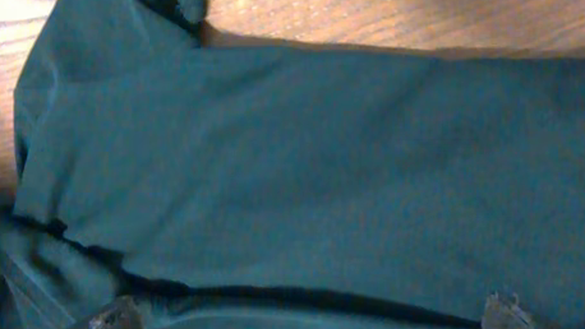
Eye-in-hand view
In camera coordinates, pixel x=316, y=269 has a depth of 28.2 cm.
The distance from pixel x=49, y=182 to pixel x=431, y=119 is 31.3 cm.
The distance between the lens and pixel x=349, y=139 is 27.6 cm.
